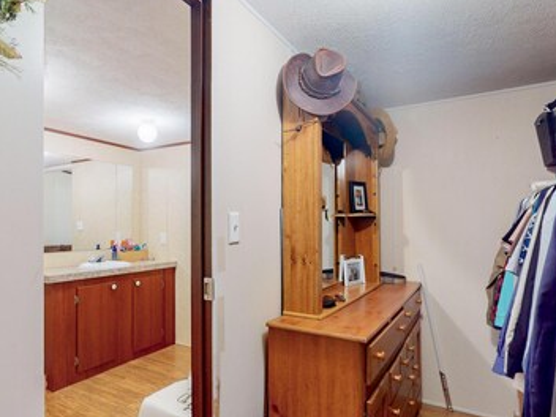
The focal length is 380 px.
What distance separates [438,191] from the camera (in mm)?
3007

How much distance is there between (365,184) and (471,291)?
3.48 feet

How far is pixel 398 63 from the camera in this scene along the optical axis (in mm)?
2314

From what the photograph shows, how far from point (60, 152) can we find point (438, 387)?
3.79 m

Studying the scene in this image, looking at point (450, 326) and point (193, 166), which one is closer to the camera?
point (193, 166)

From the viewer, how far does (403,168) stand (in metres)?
3.11

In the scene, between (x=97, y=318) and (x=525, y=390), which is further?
(x=97, y=318)

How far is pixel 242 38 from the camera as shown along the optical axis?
162 centimetres

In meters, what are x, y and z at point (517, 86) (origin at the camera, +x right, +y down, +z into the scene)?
(1.56, -0.81, 2.82)

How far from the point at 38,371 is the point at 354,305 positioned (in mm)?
1664

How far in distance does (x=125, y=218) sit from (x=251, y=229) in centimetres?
285

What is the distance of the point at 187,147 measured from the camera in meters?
3.94

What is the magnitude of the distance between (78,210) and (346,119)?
9.12 ft

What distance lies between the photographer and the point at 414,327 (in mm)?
2612

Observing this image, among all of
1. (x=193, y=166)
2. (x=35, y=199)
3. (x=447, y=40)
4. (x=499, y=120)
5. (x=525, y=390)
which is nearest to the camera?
(x=35, y=199)

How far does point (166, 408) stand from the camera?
166 cm

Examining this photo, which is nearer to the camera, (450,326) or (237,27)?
(237,27)

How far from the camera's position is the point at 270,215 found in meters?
1.82

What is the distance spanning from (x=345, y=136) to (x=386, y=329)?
1.32 metres

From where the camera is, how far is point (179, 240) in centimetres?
399

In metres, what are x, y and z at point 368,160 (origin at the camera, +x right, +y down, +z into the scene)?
(0.63, -0.35, 2.91)

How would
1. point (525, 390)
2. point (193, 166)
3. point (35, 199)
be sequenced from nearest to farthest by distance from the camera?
point (35, 199) < point (525, 390) < point (193, 166)

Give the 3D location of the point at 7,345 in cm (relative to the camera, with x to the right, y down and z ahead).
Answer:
(-55, 28, 69)
